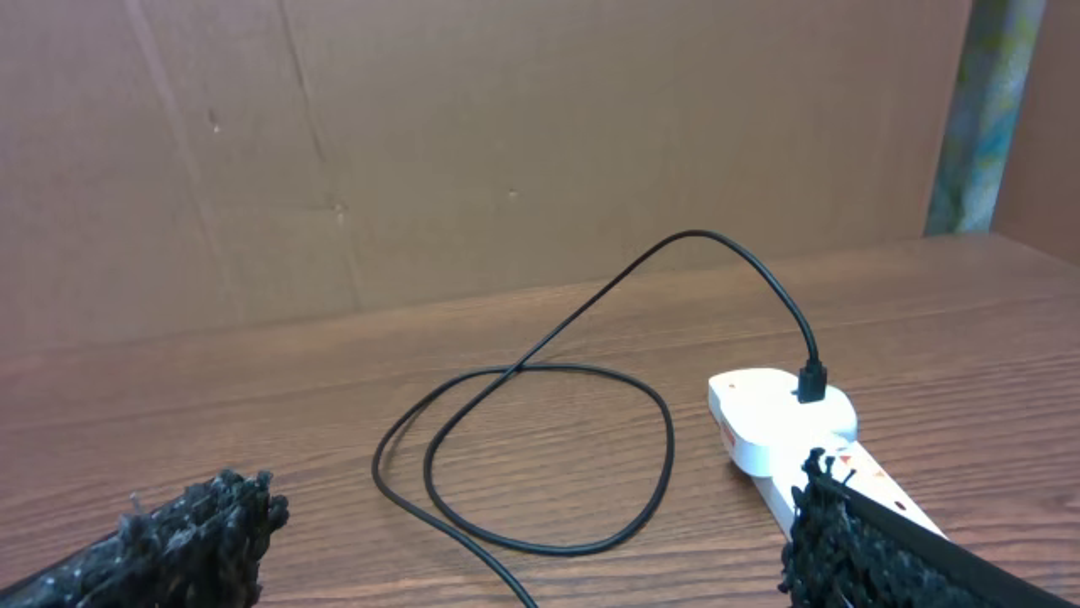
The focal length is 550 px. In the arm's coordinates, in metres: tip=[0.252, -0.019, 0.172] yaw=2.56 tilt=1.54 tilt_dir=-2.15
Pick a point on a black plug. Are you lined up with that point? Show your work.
Black plug: at (812, 374)
Spot straight below the gripper: below the image
Error right in the image ≈ 0.138 m
Error up in the image ≈ 0.182 m
Image right, in the arm's axes = (cos(yaw), sin(yaw)) = (cos(2.56), sin(2.56)) = (-0.836, 0.549)
Image up, in the arm's axes = (-sin(yaw), cos(yaw)) = (-0.549, -0.836)
Move = error right × image right + error up × image up = 0.138 × (-0.836, 0.549) + 0.182 × (-0.549, -0.836) = (-0.215, -0.076) m
New position = tip + move = (0.252, -0.019) + (-0.215, -0.076) = (0.037, -0.095) m
Length of the move = √((-0.215)² + (-0.076)²) = 0.228 m
Lined up (within 0.02 m)? 0.228 ≥ 0.02, so no
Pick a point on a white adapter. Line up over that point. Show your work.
White adapter: at (773, 428)
Spot straight below the gripper: below the image
Error right in the image ≈ 0.113 m
Error up in the image ≈ 0.168 m
Image right, in the arm's axes = (cos(yaw), sin(yaw)) = (cos(2.56), sin(2.56)) = (-0.836, 0.549)
Image up, in the arm's axes = (-sin(yaw), cos(yaw)) = (-0.549, -0.836)
Move = error right × image right + error up × image up = 0.113 × (-0.836, 0.549) + 0.168 × (-0.549, -0.836) = (-0.187, -0.078) m
New position = tip + move = (0.252, -0.019) + (-0.187, -0.078) = (0.065, -0.097) m
Length of the move = √((-0.187)² + (-0.078)²) = 0.203 m
Lined up before moving (within 0.02 m)? 0.203 ≥ 0.02, so no
